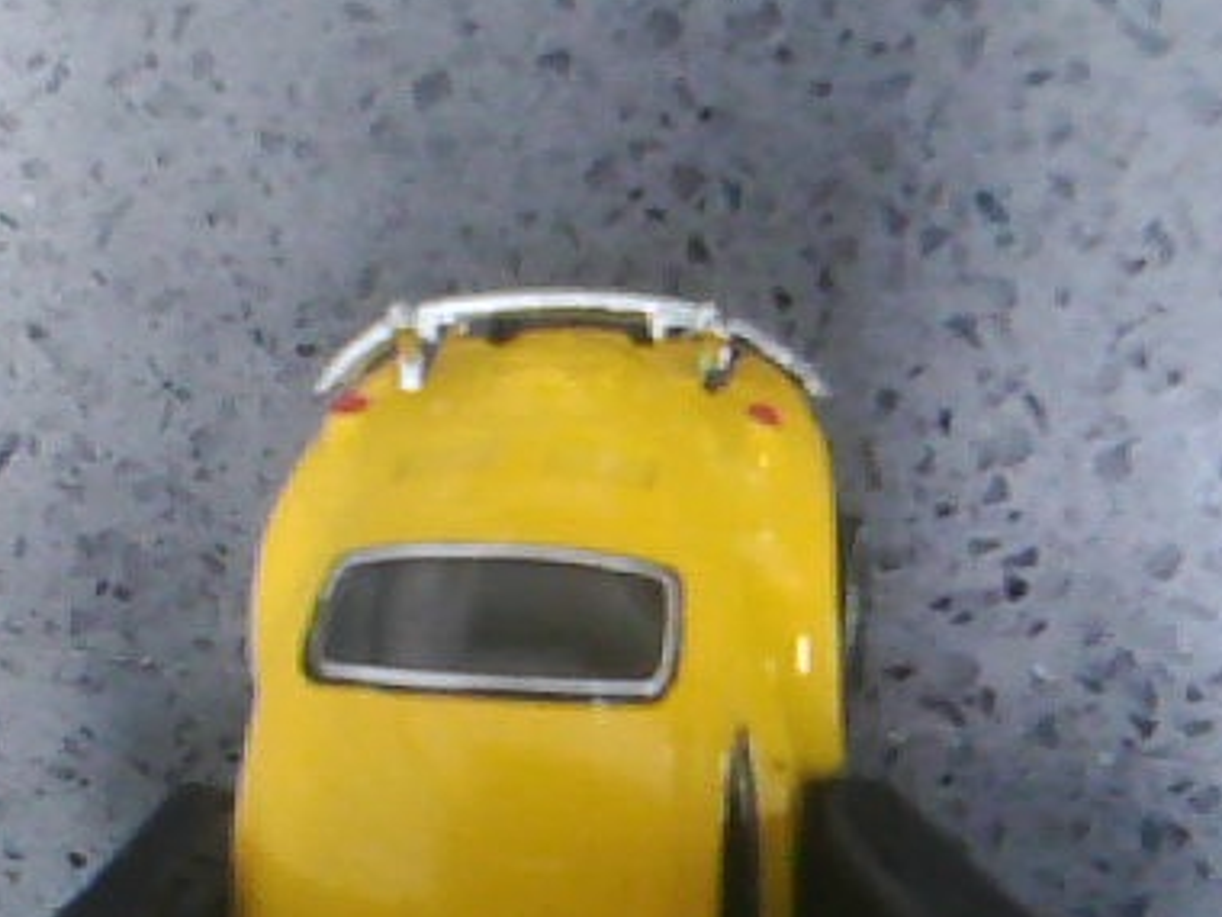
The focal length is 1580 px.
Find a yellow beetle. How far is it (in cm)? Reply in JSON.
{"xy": [548, 635], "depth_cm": 10.4}
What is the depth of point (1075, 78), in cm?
12.5
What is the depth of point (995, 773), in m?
0.13
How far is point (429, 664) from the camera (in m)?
0.10
